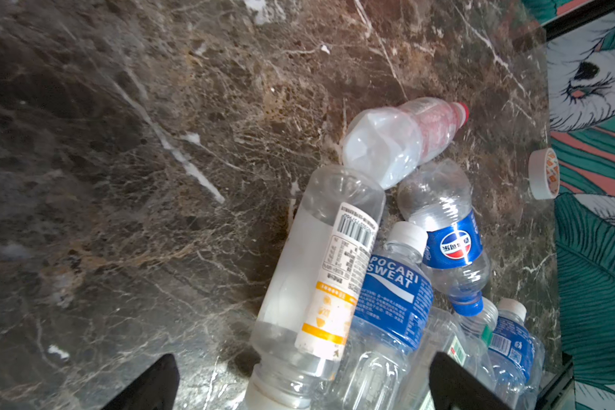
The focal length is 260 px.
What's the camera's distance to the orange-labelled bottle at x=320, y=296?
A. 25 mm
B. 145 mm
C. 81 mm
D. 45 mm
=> B
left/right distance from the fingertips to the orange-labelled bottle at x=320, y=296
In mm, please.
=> Right 12 mm.
